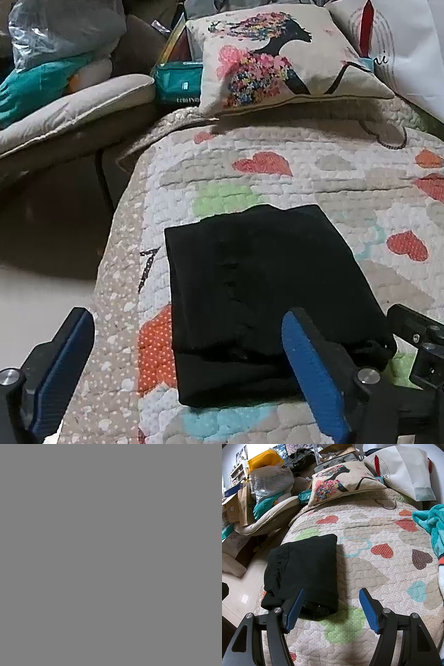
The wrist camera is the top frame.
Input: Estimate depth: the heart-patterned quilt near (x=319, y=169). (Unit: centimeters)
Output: 50.5 centimeters
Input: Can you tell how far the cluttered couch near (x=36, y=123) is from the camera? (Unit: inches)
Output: 20.9 inches
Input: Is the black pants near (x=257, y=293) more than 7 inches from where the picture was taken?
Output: yep
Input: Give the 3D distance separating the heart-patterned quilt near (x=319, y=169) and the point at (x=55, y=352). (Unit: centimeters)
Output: 49.1 centimeters
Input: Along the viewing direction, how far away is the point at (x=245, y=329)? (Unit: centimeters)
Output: 22.9 centimeters
